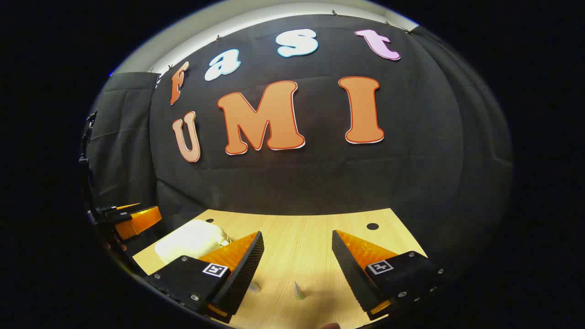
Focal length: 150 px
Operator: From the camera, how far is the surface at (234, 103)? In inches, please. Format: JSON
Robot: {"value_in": 21.0}
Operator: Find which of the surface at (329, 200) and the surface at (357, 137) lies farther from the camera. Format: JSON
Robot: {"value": "surface at (329, 200)"}
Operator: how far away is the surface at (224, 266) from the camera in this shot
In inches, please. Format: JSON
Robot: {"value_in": 2.9}
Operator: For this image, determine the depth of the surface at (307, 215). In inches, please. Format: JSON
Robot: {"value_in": 27.7}
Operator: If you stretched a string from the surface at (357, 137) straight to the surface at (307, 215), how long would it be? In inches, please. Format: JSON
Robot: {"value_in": 18.8}
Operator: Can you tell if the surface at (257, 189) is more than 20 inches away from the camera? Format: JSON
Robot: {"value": true}
